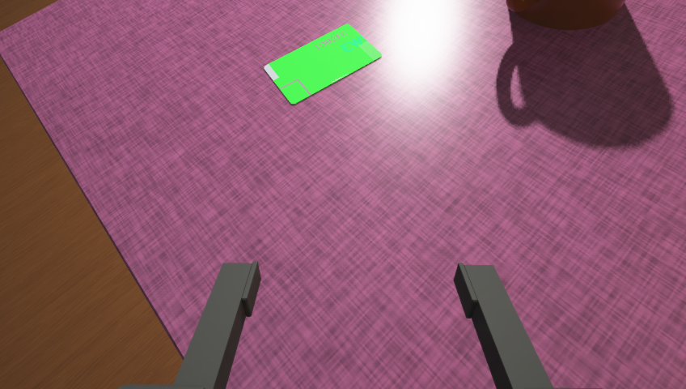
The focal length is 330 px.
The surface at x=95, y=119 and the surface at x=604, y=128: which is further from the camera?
the surface at x=95, y=119
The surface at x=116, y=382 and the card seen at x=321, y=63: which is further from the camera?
the surface at x=116, y=382
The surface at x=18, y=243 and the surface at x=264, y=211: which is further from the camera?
the surface at x=18, y=243
